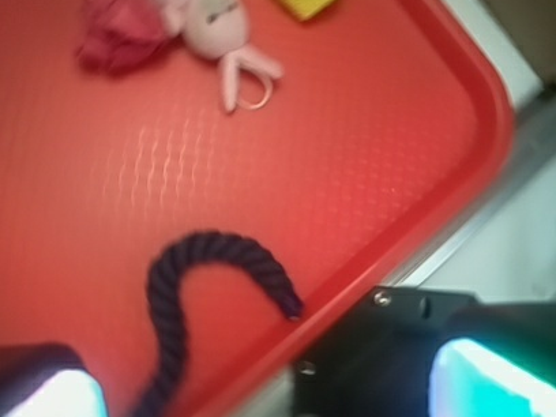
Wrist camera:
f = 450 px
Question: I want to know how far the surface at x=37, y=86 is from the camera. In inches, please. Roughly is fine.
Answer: 10 inches.

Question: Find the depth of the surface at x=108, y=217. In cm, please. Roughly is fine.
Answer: Its depth is about 25 centimetres.

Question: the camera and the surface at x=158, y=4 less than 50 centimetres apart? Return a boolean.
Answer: true

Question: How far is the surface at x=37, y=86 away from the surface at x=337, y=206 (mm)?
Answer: roughly 188 millimetres

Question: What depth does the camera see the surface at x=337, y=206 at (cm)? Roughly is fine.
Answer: 27 centimetres from the camera.

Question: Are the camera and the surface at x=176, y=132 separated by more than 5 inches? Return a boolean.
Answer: true

